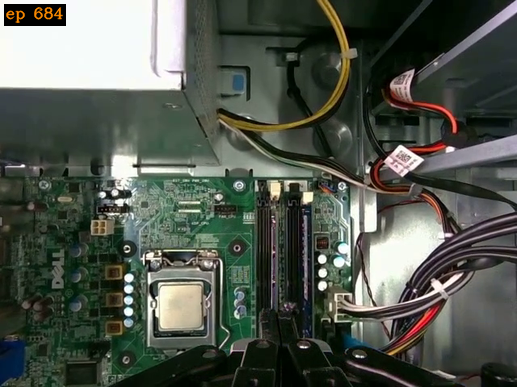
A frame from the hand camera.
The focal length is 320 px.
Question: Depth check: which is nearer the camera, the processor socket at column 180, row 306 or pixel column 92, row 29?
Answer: Pixel column 92, row 29

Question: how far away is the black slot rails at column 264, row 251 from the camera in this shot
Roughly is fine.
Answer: Approx. 0.22m

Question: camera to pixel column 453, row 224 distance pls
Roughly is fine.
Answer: Approx. 0.19m

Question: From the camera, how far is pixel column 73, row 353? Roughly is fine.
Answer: Approx. 0.21m

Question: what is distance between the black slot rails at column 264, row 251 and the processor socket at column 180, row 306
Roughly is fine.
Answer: Approx. 0.07m

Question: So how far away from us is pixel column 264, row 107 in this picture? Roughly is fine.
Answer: Approx. 0.24m

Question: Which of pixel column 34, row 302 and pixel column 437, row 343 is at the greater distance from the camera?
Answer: Pixel column 437, row 343

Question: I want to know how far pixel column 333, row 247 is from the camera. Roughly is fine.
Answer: Approx. 0.22m

